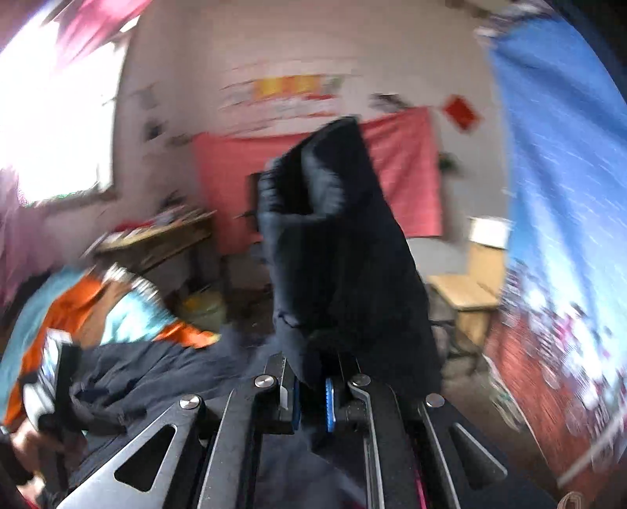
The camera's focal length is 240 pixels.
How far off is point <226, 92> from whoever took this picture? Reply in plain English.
About 148 cm.
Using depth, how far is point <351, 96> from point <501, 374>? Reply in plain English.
About 200 cm, straight-line.
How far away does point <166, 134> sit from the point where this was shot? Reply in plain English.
About 143 cm.
